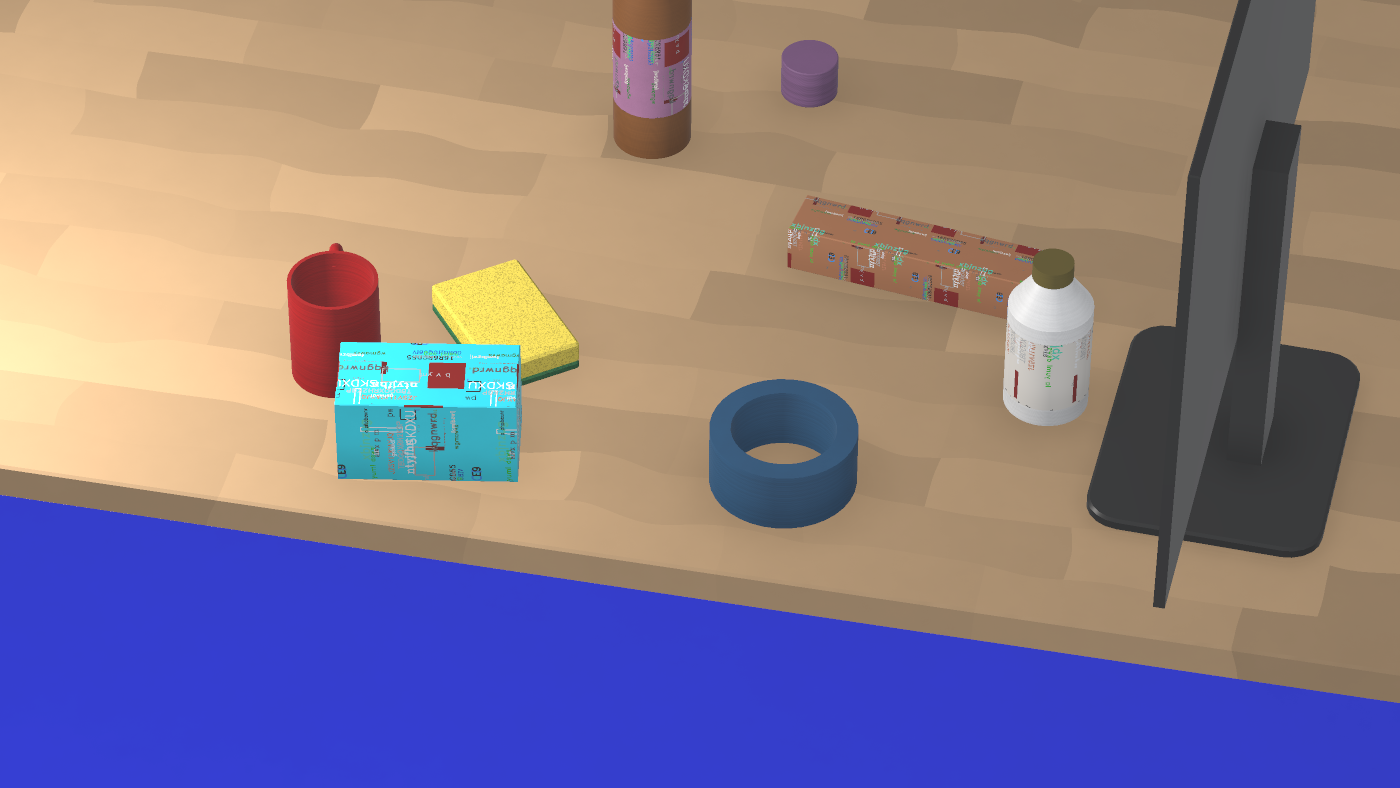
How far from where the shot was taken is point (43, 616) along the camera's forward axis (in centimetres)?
522.6

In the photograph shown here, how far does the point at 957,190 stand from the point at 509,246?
346 mm

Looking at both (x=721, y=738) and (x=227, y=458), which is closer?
(x=227, y=458)

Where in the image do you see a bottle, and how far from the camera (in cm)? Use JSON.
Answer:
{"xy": [1048, 343], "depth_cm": 403.5}

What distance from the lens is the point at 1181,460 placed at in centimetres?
372.0

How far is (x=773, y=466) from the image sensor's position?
13.063 ft

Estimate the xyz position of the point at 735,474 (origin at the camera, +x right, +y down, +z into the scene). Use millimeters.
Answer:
(25, 57, 3987)

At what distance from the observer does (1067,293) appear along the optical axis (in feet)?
13.214

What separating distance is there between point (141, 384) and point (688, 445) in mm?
405

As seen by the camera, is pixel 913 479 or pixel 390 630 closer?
pixel 913 479

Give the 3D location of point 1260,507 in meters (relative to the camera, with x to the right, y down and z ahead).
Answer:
(0.399, 0.081, 4.008)

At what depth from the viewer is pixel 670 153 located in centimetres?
431.6

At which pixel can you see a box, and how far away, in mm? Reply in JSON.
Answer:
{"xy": [907, 256], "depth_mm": 4171}

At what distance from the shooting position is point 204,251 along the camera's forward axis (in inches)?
166.53

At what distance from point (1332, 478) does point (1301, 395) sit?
91 mm

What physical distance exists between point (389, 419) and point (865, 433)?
0.350 metres

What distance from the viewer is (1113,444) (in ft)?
13.313

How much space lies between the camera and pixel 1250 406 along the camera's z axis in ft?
13.148

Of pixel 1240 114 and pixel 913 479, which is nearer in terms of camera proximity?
pixel 1240 114
